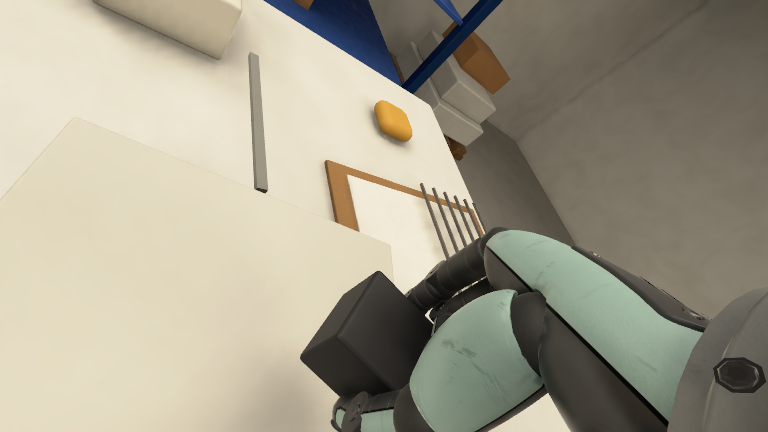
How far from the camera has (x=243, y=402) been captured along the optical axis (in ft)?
0.493

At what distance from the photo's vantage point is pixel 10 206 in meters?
0.132

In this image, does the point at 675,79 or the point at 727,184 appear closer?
the point at 727,184

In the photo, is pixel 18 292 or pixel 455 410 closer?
pixel 455 410

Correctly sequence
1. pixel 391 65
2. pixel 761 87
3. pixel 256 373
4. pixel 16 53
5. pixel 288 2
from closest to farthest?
pixel 256 373, pixel 16 53, pixel 288 2, pixel 391 65, pixel 761 87

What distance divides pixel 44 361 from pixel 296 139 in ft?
1.203

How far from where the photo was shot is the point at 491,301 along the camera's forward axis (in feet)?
0.250

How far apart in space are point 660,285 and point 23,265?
5506mm

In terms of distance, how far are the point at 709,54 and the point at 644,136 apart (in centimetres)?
117.7

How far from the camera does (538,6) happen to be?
12.365 feet

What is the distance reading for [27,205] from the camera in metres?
0.136

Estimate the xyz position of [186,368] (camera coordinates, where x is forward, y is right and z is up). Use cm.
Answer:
(14.3, -8.8, -6.8)

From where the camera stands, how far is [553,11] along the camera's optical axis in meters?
3.870

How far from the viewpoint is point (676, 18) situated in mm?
4396

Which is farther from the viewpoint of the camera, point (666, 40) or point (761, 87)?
point (666, 40)

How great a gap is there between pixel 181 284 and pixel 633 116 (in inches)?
236.93

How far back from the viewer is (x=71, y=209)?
0.145 m

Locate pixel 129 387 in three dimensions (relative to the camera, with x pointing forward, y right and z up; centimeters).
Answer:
(12.8, -10.2, -6.8)

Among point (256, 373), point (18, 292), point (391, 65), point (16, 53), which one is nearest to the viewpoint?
point (18, 292)

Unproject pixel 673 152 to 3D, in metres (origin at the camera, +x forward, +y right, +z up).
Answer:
(4.245, 3.844, 0.843)

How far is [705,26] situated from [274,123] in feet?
20.603

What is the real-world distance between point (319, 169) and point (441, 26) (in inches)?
155.95

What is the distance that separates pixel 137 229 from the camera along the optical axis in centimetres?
15.8
